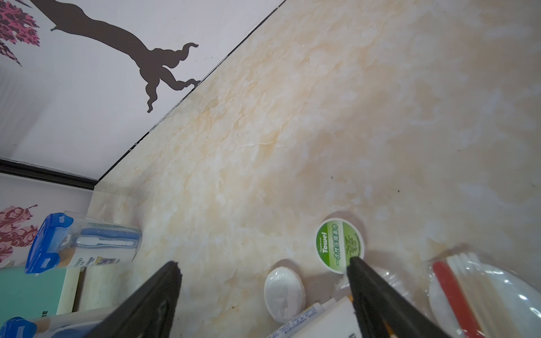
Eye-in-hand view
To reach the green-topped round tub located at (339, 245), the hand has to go right.
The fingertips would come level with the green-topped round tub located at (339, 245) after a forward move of 0.073 metres.
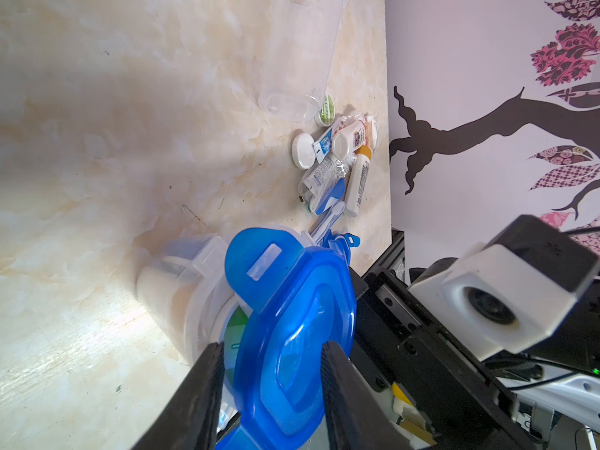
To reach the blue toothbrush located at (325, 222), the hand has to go right.
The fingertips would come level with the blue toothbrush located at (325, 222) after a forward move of 0.281 metres.
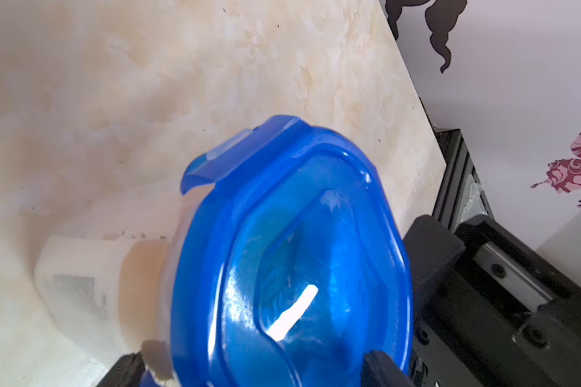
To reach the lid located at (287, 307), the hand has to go right.
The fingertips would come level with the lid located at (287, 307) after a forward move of 0.013 metres.
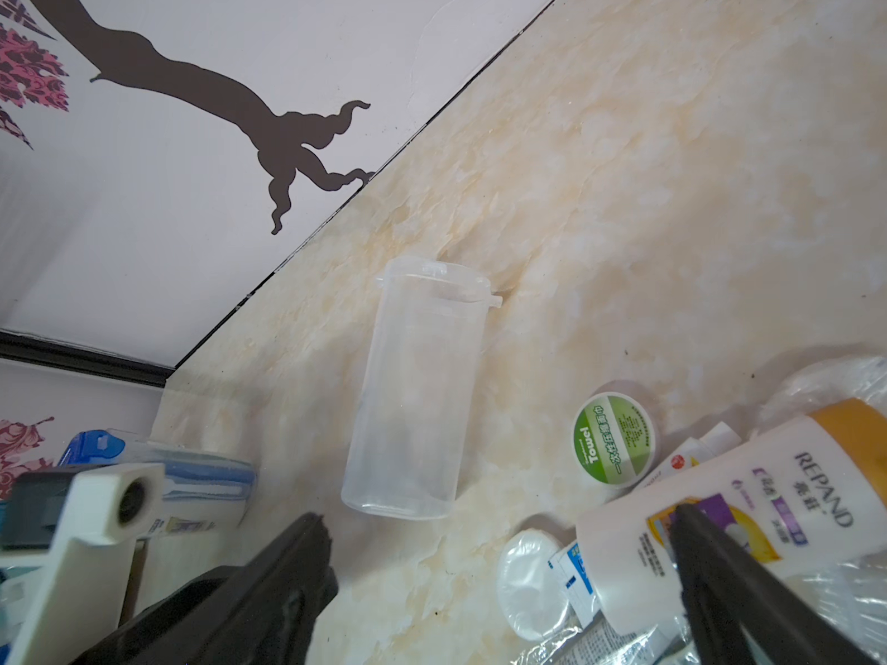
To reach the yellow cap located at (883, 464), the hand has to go right.
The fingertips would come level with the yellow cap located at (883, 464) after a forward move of 0.035 metres.
